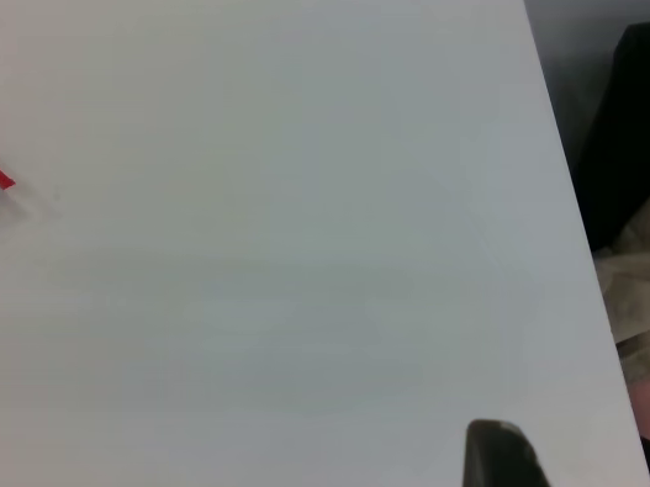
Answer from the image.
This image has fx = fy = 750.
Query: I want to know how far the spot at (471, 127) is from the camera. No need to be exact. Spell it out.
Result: sixty-six centimetres
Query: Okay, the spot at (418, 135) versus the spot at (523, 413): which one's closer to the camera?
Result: the spot at (523, 413)
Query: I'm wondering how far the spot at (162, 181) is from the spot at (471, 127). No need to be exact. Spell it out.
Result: twenty-seven centimetres
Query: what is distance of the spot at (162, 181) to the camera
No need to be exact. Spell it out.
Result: fifty-eight centimetres
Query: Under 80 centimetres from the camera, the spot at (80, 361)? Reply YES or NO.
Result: YES
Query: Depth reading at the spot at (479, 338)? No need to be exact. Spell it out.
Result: fifty-four centimetres
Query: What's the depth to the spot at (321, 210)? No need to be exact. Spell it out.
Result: fifty-nine centimetres
